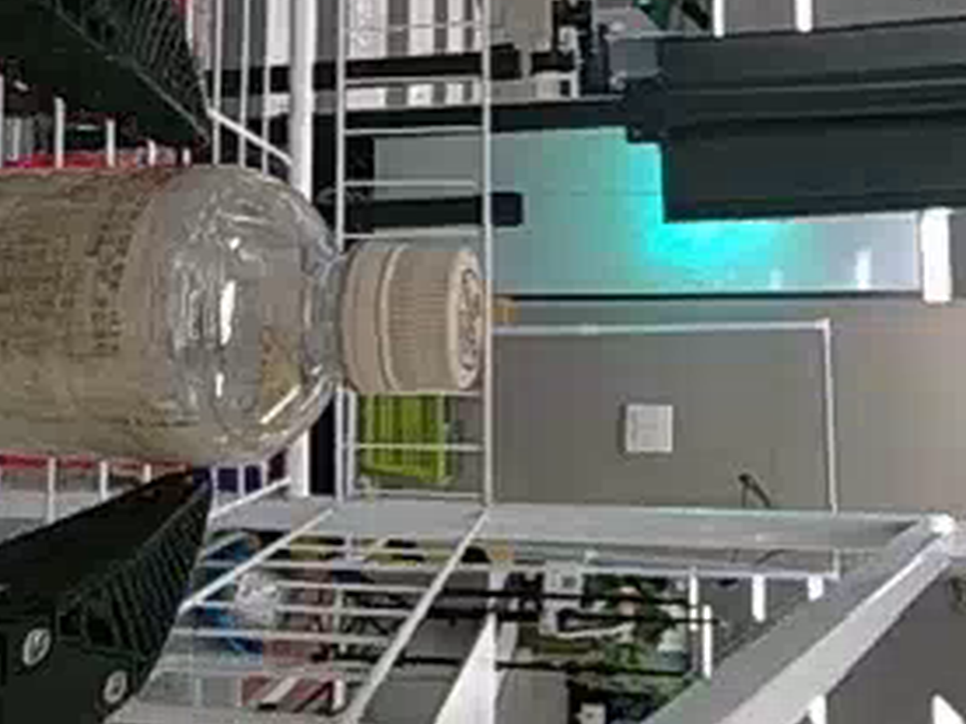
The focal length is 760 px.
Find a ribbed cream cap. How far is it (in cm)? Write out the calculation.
Pixel: (411, 292)
Edge pixels: (414, 246), (414, 393)
Size in pixels = 393 - 246 = 147 px
True size: about 2.9 cm
Depth = focal length * true size / size in pixels = 760 * 2.9 / 147 = 15.0 cm
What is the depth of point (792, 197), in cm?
132.4
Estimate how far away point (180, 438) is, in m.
0.144
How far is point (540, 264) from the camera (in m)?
2.136
